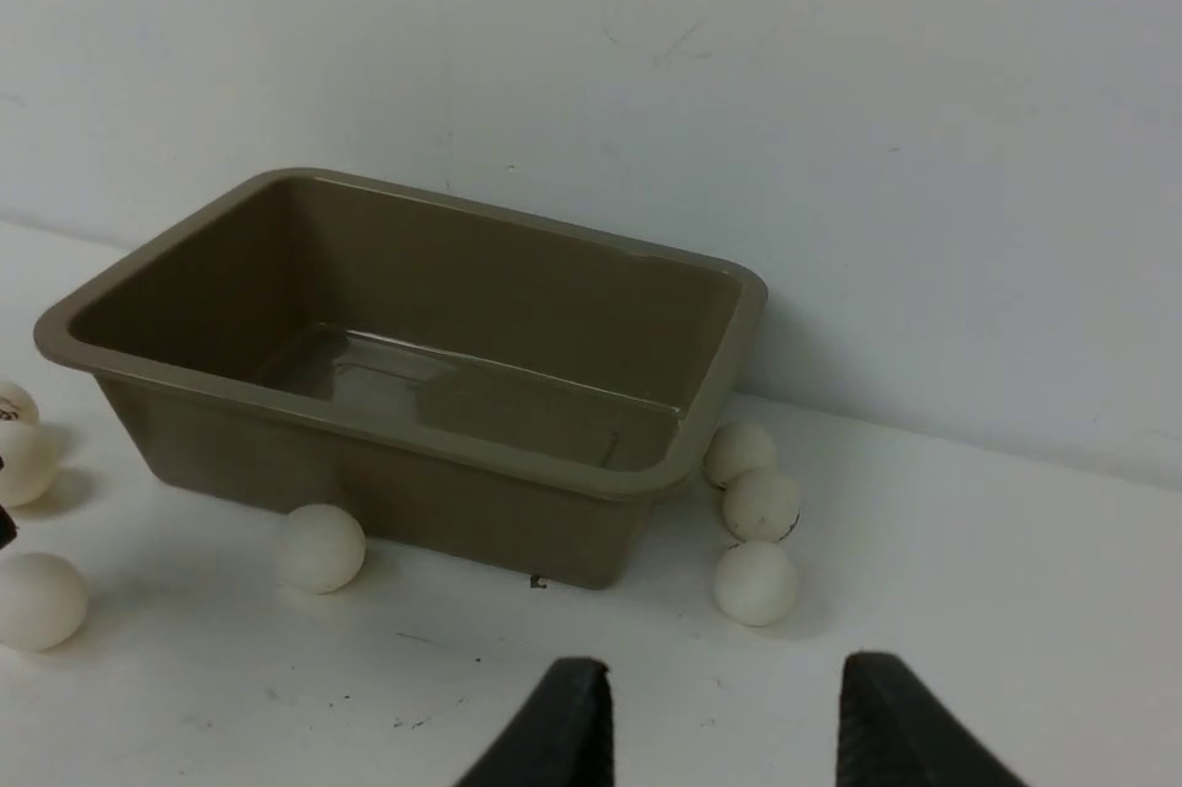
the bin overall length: 32 cm
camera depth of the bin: 48 cm
